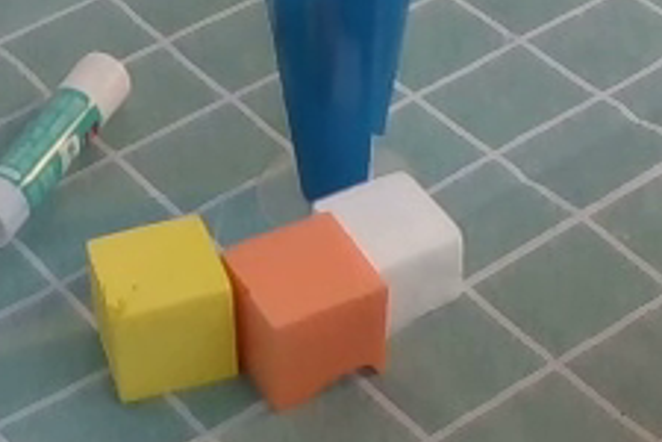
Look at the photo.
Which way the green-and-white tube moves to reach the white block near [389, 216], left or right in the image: right.
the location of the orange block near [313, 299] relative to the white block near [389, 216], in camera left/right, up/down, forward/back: 2.4 cm to the left, 2.5 cm down and 3.2 cm back
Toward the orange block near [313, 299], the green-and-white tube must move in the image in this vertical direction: down.
